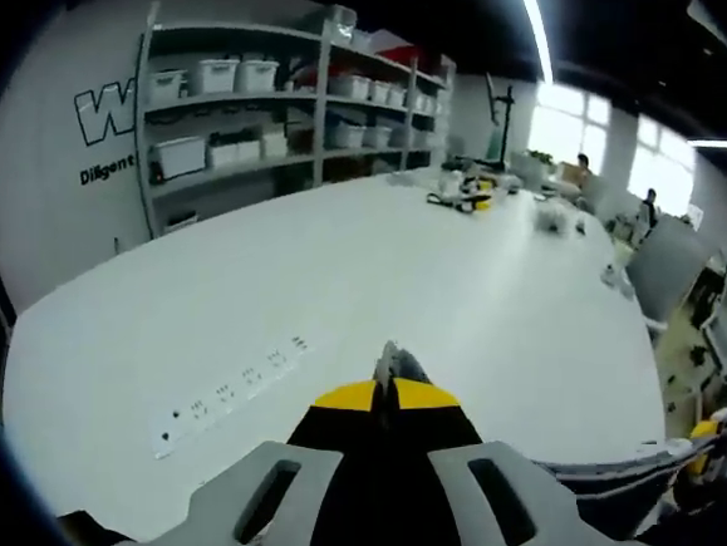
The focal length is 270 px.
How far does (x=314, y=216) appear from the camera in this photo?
2.454 ft

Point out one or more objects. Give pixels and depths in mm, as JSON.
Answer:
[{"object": "desk", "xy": [389, 264], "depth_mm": 542}]

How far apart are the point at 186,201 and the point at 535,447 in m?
2.59

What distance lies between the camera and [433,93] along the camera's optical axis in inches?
148.56

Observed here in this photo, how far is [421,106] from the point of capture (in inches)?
122.94

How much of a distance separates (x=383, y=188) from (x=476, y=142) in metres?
4.87

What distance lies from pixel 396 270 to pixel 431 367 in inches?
9.27

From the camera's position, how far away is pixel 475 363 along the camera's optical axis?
12.84 inches

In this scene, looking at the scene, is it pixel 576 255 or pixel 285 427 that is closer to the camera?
pixel 285 427

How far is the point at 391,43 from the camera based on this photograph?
9.536ft

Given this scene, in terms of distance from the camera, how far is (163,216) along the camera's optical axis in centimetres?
178.8

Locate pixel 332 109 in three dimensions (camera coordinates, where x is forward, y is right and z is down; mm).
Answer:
(2782, -408, -1960)

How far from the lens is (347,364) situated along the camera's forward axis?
0.33 m

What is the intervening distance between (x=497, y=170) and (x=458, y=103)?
433.9 cm

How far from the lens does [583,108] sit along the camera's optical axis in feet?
10.10

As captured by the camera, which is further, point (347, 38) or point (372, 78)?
point (372, 78)

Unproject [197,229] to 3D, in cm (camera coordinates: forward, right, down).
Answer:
(65.4, -47.9, -12.0)

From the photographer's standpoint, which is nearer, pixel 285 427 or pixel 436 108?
pixel 285 427
